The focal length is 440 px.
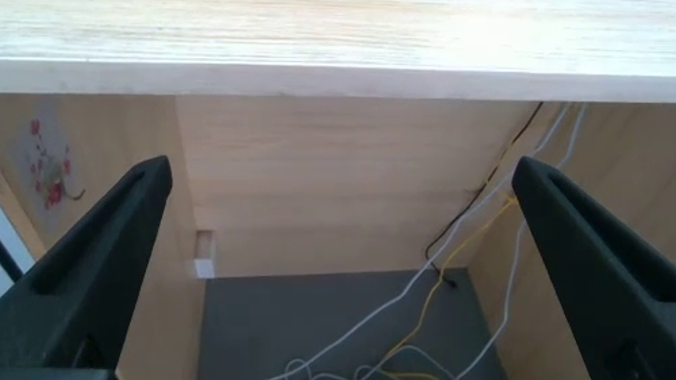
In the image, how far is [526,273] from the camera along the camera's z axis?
1035mm

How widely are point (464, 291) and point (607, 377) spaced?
3.913 feet

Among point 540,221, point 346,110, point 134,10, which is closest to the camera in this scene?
point 540,221

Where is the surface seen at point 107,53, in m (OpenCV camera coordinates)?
(-0.084, -0.049, 0.156)

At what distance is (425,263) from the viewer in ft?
4.115

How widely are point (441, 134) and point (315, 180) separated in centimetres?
27.5

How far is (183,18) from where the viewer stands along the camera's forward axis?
0.192 meters

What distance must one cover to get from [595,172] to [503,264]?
0.366 meters

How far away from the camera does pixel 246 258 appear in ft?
3.672

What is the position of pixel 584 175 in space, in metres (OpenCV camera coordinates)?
(0.458, -0.027, 0.854)

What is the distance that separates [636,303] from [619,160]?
812 millimetres

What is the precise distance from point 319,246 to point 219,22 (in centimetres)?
96.0

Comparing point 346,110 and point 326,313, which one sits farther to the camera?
point 326,313

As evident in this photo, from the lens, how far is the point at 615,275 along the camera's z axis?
0.304ft

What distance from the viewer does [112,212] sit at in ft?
0.331

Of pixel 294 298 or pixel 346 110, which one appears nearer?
pixel 346 110

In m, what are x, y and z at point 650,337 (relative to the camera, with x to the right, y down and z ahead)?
(0.056, 0.026, 0.083)

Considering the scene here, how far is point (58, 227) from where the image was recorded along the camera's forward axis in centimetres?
28.4

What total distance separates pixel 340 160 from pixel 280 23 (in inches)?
28.36

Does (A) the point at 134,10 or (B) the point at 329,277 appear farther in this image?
(B) the point at 329,277

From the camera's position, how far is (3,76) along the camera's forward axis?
151 mm

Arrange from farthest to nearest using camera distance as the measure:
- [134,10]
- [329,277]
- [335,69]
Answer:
1. [329,277]
2. [134,10]
3. [335,69]

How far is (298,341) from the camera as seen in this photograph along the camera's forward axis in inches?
42.69
